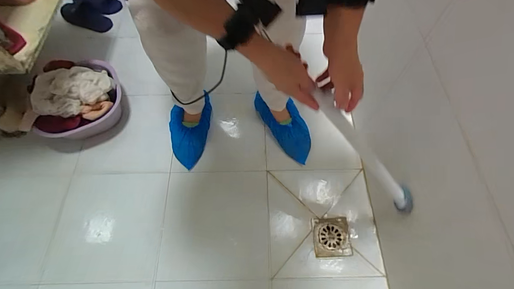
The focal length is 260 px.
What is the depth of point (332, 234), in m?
0.72
